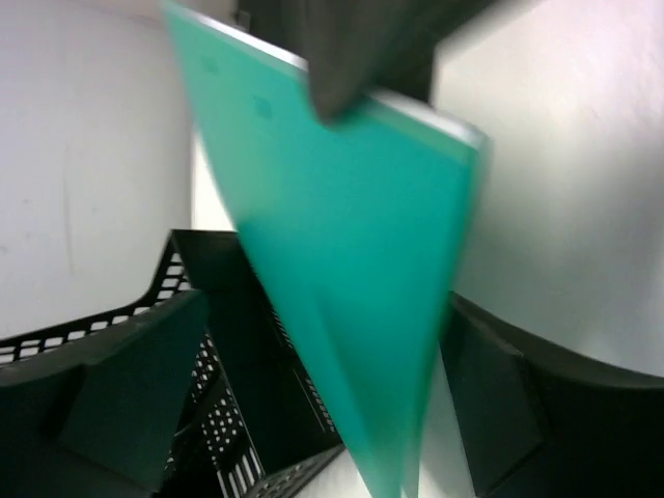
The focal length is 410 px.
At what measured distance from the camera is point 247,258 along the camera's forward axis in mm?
417

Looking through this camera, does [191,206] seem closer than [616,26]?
No

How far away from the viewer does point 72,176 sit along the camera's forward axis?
528 mm

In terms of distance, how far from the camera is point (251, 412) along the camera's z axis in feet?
0.97

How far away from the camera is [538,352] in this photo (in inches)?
3.41

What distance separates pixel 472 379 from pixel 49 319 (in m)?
0.58

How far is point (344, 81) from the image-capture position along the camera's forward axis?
0.312 feet

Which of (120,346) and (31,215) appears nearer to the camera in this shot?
(120,346)

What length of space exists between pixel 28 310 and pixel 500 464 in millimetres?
588

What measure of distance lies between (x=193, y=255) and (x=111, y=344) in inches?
11.92

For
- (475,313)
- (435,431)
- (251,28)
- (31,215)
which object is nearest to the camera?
(475,313)

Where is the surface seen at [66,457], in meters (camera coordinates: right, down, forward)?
(-0.050, 0.038, 0.075)

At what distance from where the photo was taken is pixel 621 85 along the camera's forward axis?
0.19 metres

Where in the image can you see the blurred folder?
(352, 259)

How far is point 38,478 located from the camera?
0.233 feet

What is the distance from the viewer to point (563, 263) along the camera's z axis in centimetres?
21.4

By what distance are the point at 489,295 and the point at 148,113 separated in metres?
0.55

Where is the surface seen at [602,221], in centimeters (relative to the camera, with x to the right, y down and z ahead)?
(13.4, -1.7, 20.1)
